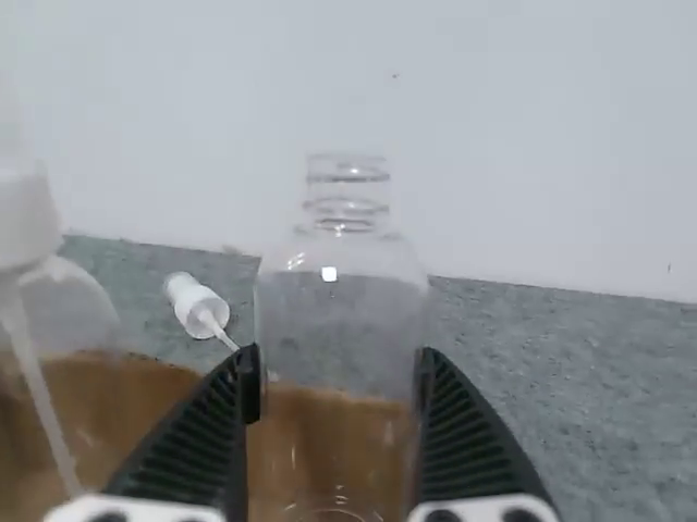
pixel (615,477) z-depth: 21.7 cm.
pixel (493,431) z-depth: 9.5 cm.
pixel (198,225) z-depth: 36.5 cm.
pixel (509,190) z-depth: 34.7 cm.
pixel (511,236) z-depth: 36.6 cm.
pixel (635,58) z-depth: 29.6 cm.
